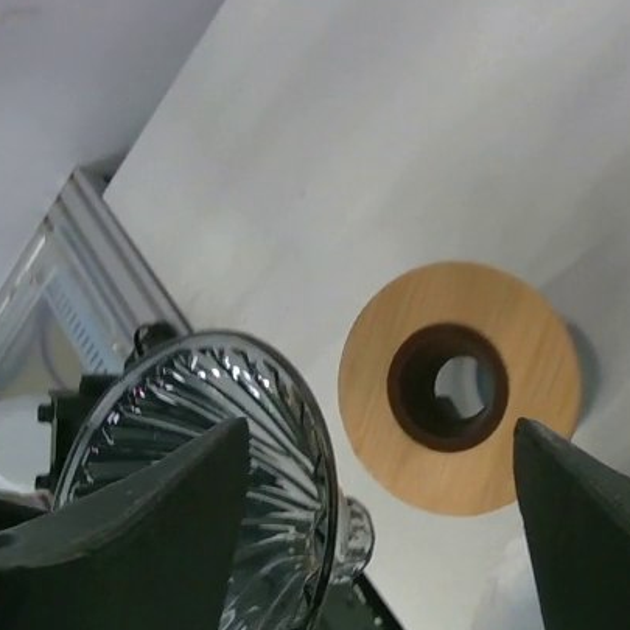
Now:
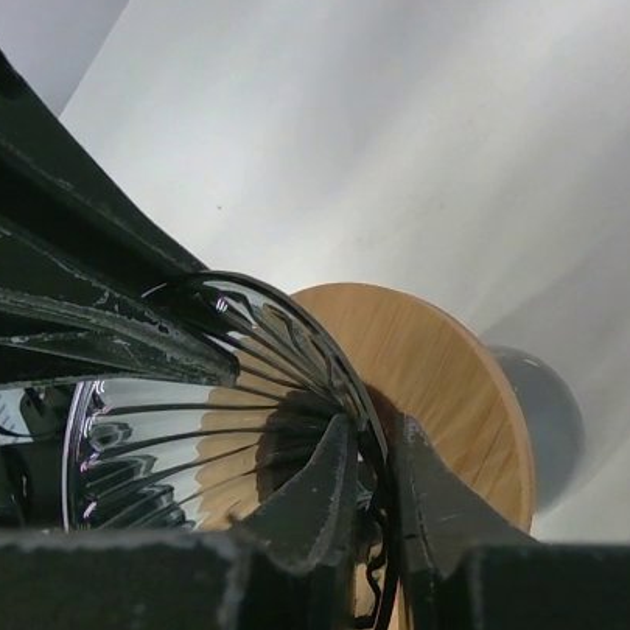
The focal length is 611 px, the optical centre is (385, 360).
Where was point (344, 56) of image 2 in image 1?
[410, 70]
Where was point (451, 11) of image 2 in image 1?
[499, 35]
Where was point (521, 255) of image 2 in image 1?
[561, 224]
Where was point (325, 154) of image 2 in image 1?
[397, 150]
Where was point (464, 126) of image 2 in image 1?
[512, 126]
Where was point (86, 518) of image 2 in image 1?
moved
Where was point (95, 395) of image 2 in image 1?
moved
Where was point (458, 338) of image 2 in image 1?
moved
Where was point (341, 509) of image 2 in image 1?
on the gripper
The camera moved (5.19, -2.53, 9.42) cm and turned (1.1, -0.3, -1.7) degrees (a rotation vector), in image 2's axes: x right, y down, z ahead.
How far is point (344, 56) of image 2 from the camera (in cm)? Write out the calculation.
Match in image 1: (410, 70)
Lens distortion: small
With the camera's turn undone = (410, 70) rotated by (-1.1, 0.3, 1.7) degrees = (421, 85)
Disparity in x = 421 - 344 = 77 px
Pixels from centre = 421 - 385 = 36 px
Depth = (focal length * move right - pixels from centre * move ahead) / disparity = (611 * 5.19 - 36 * 9.42) / 77 = (3171.09 - 339.12) / 77 = 2831.97 / 77 = 36.8 cm
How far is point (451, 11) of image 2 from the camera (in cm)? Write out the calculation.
Match in image 1: (499, 35)
Lens distortion: small
With the camera's turn undone = (499, 35) rotated by (-1.1, 0.3, 1.7) degrees = (511, 53)
Disparity in x = 511 - 451 = 60 px
Pixels from centre = 511 - 385 = 126 px
Depth = (focal length * move right - pixels from centre * move ahead) / disparity = (611 * 5.19 - 126 * 9.42) / 60 = (3171.09 - 1186.92) / 60 = 1984.17 / 60 = 33.1 cm
